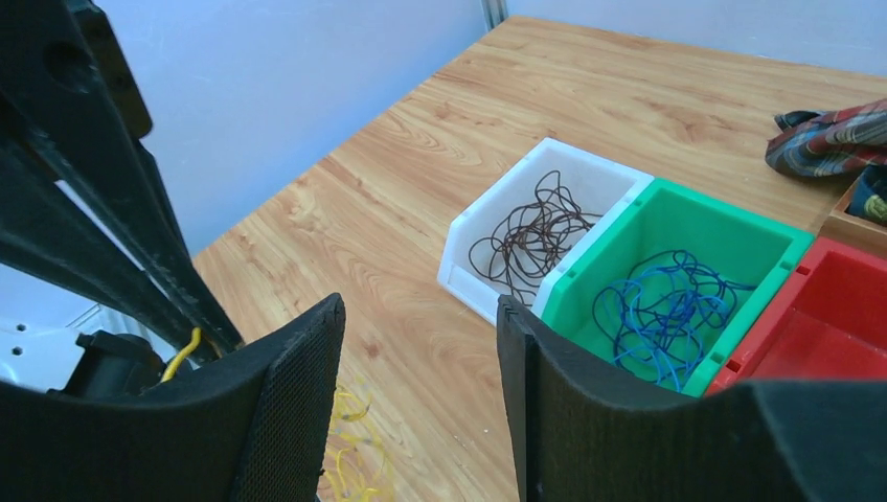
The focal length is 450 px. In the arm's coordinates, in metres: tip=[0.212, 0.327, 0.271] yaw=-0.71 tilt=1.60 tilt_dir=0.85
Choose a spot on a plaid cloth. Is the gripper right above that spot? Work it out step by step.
Plaid cloth: pixel (829, 143)
Spot straight below the gripper: (528, 499)
Error right in the picture ≈ 0.290 m
Error up in the picture ≈ 0.228 m
Picture right, in the arm's axes = (cos(yaw), sin(yaw)) = (cos(-0.71), sin(-0.71)) = (0.758, -0.652)
Picture up, in the arm's axes = (-sin(yaw), cos(yaw)) = (0.652, 0.758)
Move = error right × picture right + error up × picture up = 0.290 × (0.758, -0.652) + 0.228 × (0.652, 0.758) = (0.368, -0.016) m
New position = tip + move = (0.212, 0.327) + (0.368, -0.016) = (0.580, 0.311) m
Length of the move = √(0.368² + (-0.016)²) = 0.368 m
Lined up (within 0.02 m)? 0.368 ≥ 0.02, so no
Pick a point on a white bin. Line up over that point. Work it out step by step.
White bin: pixel (605, 183)
Spot straight below the gripper: (528, 499)
Error right in the picture ≈ 0.114 m
Error up in the picture ≈ 0.248 m
Picture right, in the arm's axes = (cos(yaw), sin(yaw)) = (cos(-0.71), sin(-0.71)) = (0.758, -0.652)
Picture up, in the arm's axes = (-sin(yaw), cos(yaw)) = (0.652, 0.758)
Move = error right × picture right + error up × picture up = 0.114 × (0.758, -0.652) + 0.248 × (0.652, 0.758) = (0.248, 0.114) m
New position = tip + move = (0.212, 0.327) + (0.248, 0.114) = (0.460, 0.441) m
Length of the move = √(0.248² + 0.114²) = 0.273 m
Lined up before the move (within 0.02 m)? 0.273 ≥ 0.02, so no
